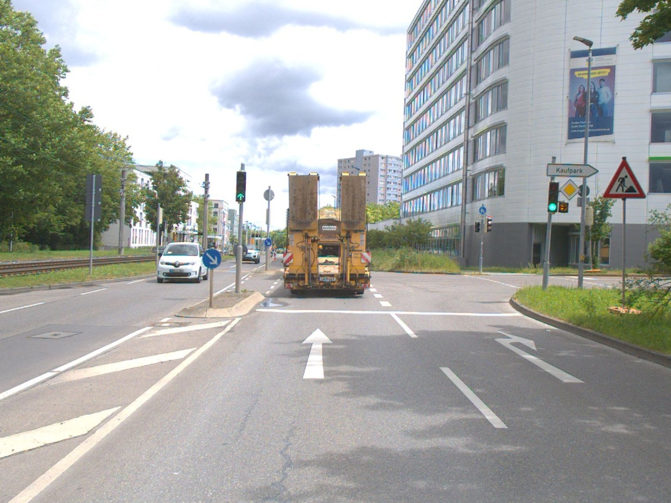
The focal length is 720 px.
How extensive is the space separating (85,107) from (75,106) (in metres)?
0.78

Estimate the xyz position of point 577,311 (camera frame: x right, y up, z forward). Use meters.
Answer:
(4.95, -1.16, 14.56)

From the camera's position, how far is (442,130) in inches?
3045

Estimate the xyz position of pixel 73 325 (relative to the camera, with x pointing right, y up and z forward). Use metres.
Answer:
(-4.84, -1.30, 13.29)

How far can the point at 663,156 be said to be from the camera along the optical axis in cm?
4826

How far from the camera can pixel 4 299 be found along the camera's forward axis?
18.8 metres

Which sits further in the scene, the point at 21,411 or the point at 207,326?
the point at 207,326

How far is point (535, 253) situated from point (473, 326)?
147 feet

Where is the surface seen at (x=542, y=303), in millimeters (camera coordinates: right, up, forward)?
(4848, -1167, 16702)

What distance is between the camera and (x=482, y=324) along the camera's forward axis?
1429cm

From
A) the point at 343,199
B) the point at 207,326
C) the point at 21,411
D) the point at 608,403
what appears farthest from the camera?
the point at 343,199

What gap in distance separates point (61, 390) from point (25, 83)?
4738 centimetres

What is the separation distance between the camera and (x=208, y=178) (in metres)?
72.6

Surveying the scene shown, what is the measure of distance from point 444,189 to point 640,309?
62.9 m

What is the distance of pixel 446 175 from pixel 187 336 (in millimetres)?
64557

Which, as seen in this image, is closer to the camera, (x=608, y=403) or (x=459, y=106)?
(x=608, y=403)

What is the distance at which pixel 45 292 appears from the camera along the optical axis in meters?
21.7

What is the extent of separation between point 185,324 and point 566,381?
7.85m

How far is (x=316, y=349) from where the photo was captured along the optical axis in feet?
34.6

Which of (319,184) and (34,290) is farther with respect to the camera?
(34,290)

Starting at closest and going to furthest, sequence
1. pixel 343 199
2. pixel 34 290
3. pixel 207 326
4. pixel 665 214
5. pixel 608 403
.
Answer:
pixel 608 403 < pixel 207 326 < pixel 343 199 < pixel 34 290 < pixel 665 214

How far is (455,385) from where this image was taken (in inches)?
316

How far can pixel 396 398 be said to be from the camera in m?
7.25
